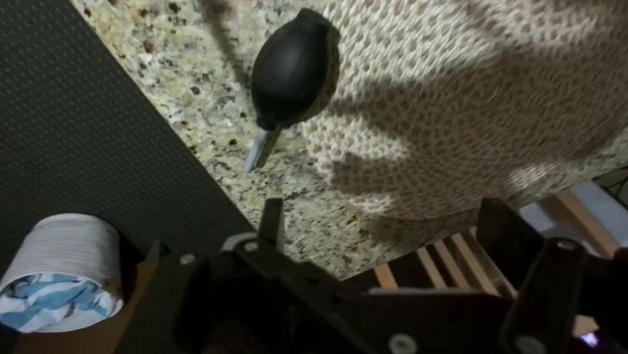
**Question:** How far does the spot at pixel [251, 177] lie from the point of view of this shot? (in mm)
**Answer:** around 360 mm

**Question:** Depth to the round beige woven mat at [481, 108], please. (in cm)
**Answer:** around 37.0 cm

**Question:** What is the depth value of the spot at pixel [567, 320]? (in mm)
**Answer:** around 76 mm

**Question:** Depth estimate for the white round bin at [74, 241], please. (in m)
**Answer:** around 1.425 m

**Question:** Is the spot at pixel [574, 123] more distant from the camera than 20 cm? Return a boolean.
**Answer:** true

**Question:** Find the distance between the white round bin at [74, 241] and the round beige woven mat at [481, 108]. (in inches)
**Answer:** around 62.1 in

